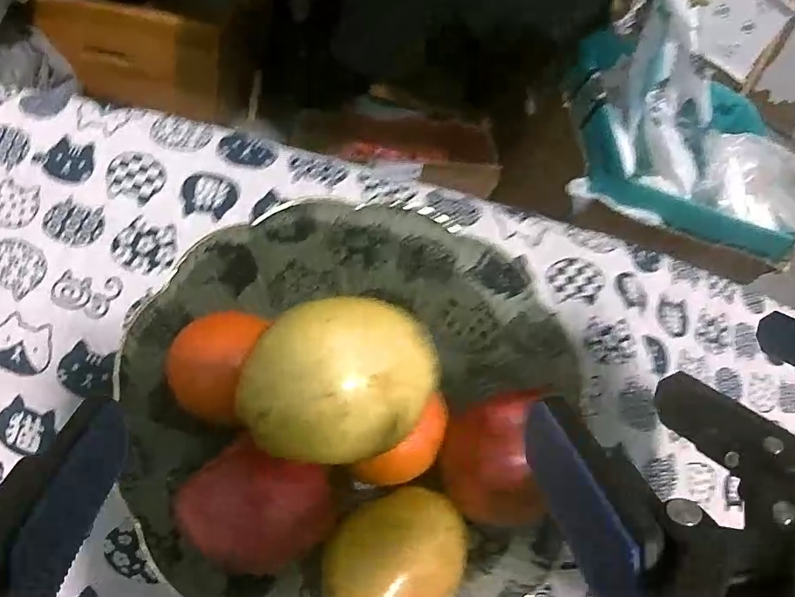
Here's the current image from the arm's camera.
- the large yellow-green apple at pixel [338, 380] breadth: 7.8 cm
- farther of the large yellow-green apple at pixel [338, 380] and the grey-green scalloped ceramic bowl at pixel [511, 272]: the grey-green scalloped ceramic bowl
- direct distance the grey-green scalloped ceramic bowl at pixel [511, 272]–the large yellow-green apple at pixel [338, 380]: 20.0 cm
